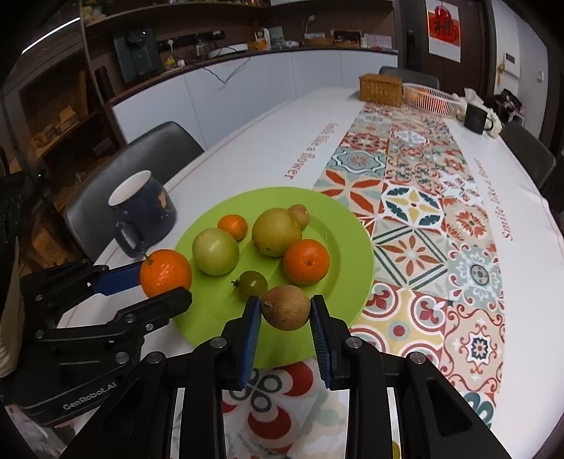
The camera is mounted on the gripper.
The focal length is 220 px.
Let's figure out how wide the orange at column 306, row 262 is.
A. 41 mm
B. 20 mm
A. 41 mm

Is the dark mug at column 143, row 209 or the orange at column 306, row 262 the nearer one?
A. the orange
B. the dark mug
A. the orange

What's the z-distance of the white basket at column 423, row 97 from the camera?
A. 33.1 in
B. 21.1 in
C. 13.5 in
B. 21.1 in

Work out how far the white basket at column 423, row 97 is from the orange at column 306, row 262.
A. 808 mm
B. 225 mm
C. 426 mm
A. 808 mm

